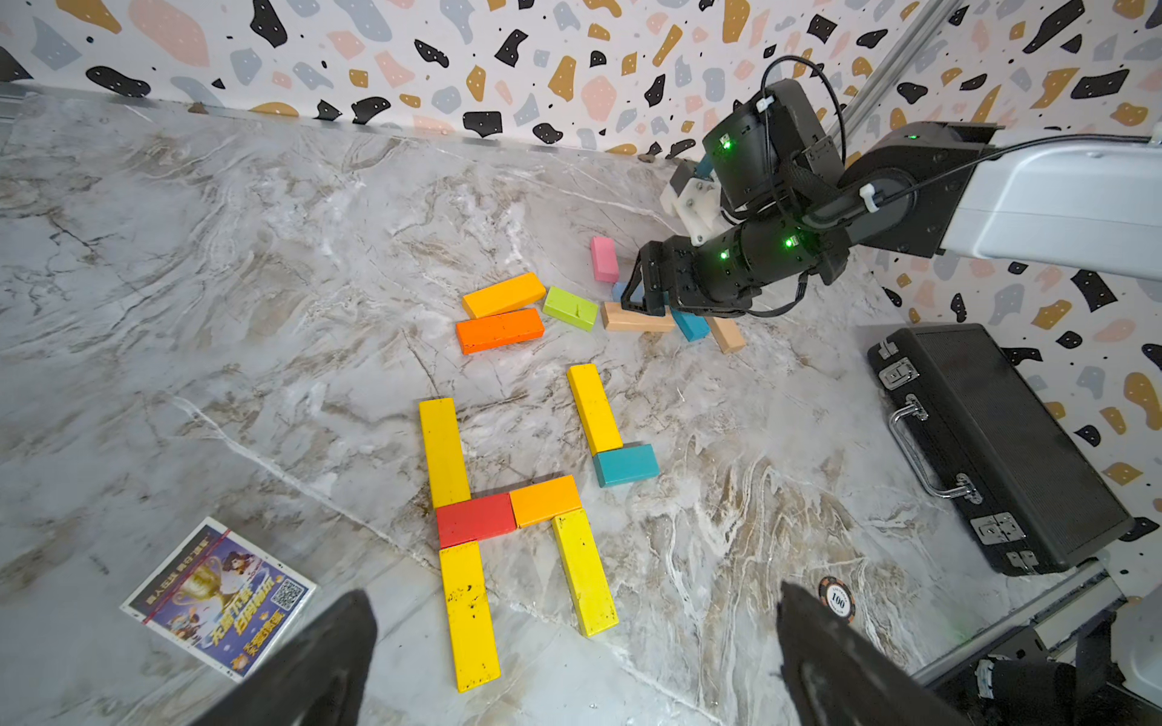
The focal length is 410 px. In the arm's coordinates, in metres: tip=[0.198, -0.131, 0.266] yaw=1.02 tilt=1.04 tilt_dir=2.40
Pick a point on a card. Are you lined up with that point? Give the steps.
Card: at (217, 598)
Spot straight below the gripper: (472, 631)
Error right in the picture: about -0.163 m
Error up in the picture: about 0.016 m
Picture right, in the arm's axes = (cos(yaw), sin(yaw)) = (cos(1.02), sin(1.02)) = (0.523, 0.852)
Picture up, in the arm's axes = (-sin(yaw), cos(yaw)) = (-0.852, 0.523)
Move = error right * picture right + error up * picture up = -0.163 * (0.523, 0.852) + 0.016 * (-0.852, 0.523) = (-0.099, -0.131) m
Goal = tip + move = (0.198, -0.131) + (-0.099, -0.131) = (0.099, -0.262) m
Length of the move = sqrt((-0.099)^2 + (-0.131)^2) = 0.164 m
Lined up (within 0.02 m)? 0.164 >= 0.02, so no
